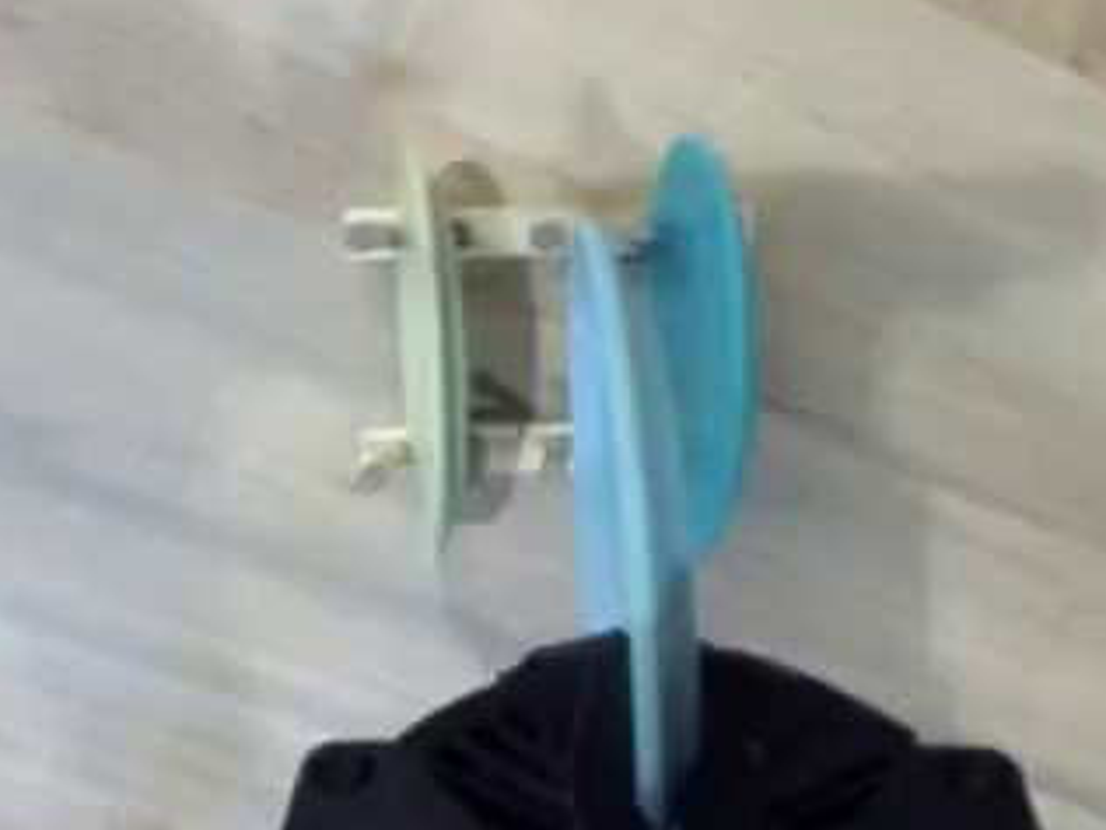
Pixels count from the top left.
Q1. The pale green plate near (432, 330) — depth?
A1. About 31.1 cm.

